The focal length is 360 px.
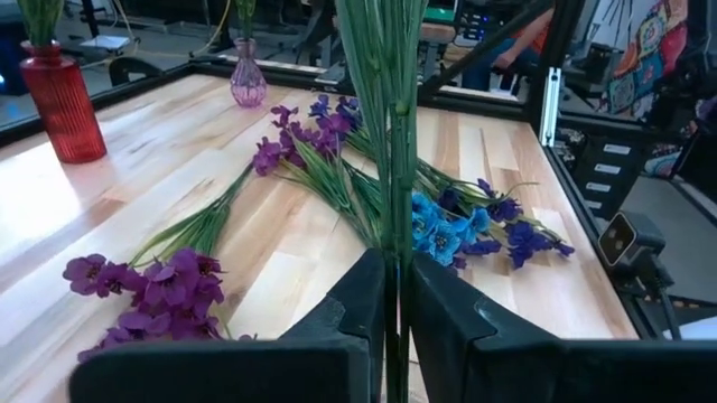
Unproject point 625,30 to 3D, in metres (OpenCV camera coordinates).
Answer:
(2.607, -1.726, 3.549)

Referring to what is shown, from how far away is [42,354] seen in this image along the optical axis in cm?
24.0

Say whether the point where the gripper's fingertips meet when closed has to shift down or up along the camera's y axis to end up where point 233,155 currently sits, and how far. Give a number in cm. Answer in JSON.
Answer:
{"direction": "up", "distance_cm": 8.8}

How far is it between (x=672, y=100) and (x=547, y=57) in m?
0.244

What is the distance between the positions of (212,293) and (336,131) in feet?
1.003

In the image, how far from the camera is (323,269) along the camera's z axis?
0.330 metres

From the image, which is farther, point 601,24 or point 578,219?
point 601,24

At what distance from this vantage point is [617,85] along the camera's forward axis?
3387 mm

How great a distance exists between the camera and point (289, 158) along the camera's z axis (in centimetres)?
47.6

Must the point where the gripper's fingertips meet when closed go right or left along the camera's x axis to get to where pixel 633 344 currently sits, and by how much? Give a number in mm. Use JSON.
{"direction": "right", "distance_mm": 17}

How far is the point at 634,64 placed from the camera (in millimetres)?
3127

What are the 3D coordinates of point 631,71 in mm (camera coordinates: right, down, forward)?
(2372, -1182, 3162)

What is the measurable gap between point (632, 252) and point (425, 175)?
235mm

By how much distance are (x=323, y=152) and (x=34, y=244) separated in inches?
12.05

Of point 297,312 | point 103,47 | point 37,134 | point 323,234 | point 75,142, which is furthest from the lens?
point 103,47

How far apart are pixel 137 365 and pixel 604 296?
39.0 cm

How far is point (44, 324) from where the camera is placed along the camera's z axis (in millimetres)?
258

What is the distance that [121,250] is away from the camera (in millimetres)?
326

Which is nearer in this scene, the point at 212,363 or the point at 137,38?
the point at 212,363

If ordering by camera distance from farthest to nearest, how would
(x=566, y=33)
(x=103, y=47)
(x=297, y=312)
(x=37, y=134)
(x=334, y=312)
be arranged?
(x=103, y=47) > (x=566, y=33) > (x=37, y=134) > (x=297, y=312) > (x=334, y=312)

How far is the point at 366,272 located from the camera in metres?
0.088

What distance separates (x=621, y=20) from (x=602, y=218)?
3.974 m

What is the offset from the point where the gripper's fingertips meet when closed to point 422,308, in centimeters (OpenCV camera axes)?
(0.4, 0.5, -2.7)

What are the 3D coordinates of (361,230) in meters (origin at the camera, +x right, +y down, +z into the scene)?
(-0.001, 0.025, 0.370)

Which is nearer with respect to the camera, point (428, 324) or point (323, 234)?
point (428, 324)

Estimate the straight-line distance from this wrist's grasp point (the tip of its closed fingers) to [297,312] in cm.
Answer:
19.8

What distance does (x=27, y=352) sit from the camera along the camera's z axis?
0.787 feet
